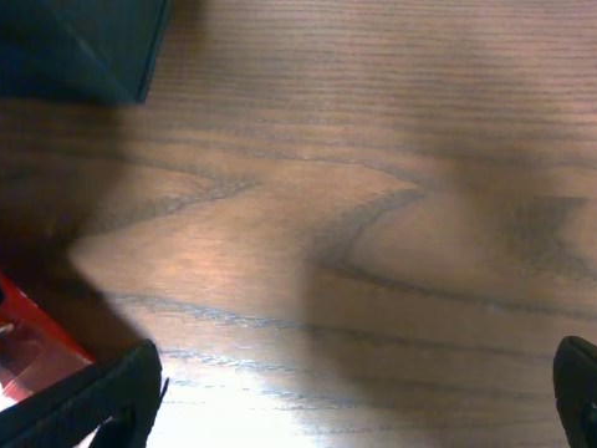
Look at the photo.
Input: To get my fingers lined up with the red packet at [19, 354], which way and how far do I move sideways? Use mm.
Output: left: 113 millimetres
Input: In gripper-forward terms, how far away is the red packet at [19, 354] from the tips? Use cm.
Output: 3 centimetres
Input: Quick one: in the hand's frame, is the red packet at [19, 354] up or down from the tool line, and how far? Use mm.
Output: down: 26 millimetres
